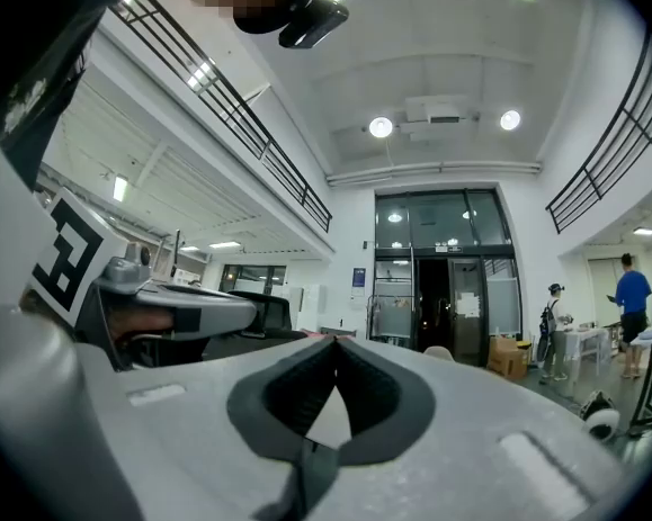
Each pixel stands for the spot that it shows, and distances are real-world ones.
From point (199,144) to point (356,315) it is 14 feet.
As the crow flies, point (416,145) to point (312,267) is 16 feet.
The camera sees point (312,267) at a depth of 16 feet.
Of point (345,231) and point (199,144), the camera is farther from point (345,231).
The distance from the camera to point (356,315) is 13 feet.
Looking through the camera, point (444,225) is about 13 feet away.
